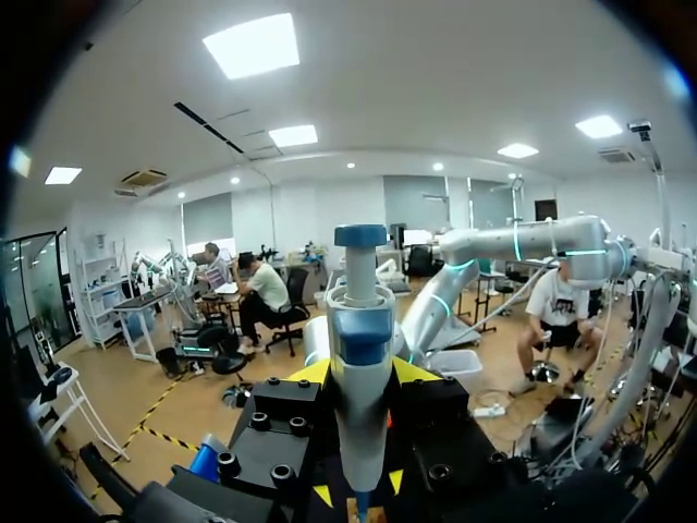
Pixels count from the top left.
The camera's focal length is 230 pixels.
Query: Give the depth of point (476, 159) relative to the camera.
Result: About 3.63 m
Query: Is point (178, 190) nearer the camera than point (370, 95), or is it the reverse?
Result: Point (370, 95)
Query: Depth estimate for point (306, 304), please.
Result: About 3.97 m
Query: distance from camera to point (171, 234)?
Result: About 4.51 m
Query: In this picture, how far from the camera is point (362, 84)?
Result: About 1.60 m
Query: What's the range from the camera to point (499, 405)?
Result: About 1.24 m
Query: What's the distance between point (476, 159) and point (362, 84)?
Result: About 3.04 m
